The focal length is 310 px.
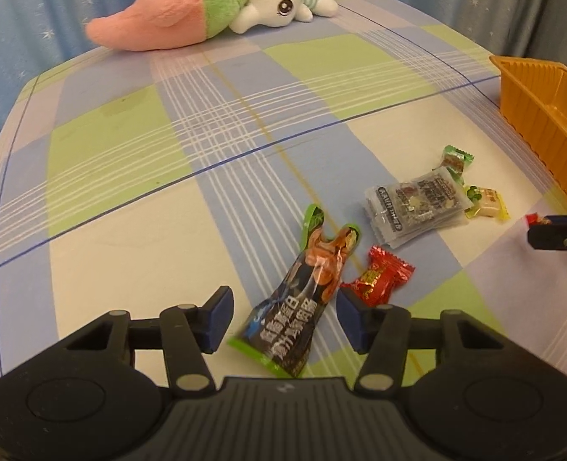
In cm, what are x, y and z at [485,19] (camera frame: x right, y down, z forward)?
(80.2, -82.4, 83.4)

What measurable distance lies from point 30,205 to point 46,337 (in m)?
0.148

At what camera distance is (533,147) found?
266 mm

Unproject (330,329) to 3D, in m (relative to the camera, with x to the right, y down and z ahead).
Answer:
(0.029, 0.061, 0.188)

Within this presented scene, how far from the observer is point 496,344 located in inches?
2.66

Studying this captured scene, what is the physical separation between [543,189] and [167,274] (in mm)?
360

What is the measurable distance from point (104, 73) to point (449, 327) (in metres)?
0.502

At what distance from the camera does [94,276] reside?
0.680ft

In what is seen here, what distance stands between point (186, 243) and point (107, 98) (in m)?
0.258

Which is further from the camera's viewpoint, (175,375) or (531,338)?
(531,338)

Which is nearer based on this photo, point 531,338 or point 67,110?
point 531,338

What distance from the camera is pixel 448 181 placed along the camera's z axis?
22.3cm

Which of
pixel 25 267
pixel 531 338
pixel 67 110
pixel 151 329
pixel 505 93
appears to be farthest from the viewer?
pixel 67 110

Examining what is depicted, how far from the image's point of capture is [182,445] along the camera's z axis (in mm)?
44

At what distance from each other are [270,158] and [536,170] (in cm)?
28.6

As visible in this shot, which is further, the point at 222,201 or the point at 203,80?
the point at 203,80

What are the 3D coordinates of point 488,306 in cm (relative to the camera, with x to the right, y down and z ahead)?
(14.7, 5.6, 18.7)

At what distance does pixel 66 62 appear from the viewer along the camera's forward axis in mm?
430

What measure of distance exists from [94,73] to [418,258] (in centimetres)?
49.7

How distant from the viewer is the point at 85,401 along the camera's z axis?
0.159 ft

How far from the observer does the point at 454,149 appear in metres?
0.247

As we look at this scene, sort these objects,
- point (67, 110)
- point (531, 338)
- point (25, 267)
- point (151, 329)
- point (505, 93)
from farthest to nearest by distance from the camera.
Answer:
point (67, 110) → point (505, 93) → point (25, 267) → point (531, 338) → point (151, 329)

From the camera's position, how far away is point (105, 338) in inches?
3.15
